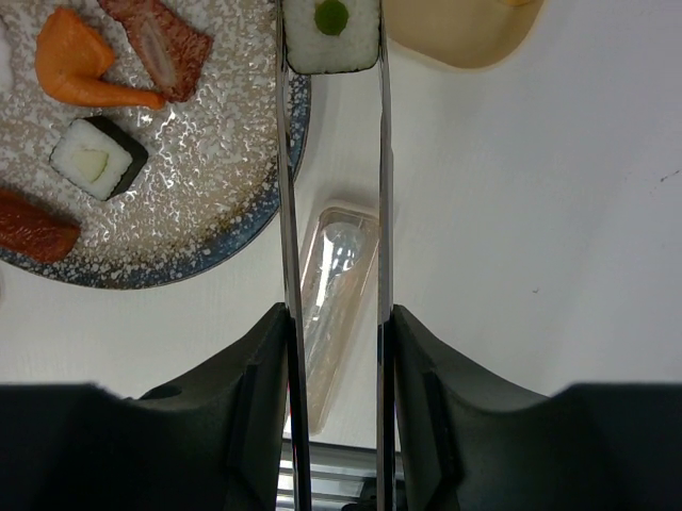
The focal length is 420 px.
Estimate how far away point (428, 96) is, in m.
0.28
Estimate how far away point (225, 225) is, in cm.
29.2
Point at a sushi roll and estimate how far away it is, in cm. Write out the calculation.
Position in the image: (96, 154)
Opposite edges: (78, 187), (119, 127)
Span in pixels = sqrt((119 - 78)**2 + (187 - 127)**2) = 73 px
Real span ~ 4.5 cm
Distance from the camera = focal length * real span / span in pixels = 420 * 4.5 / 73 = 25.9 cm
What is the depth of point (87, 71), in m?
0.24
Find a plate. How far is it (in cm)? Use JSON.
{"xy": [205, 196], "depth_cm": 28.8}
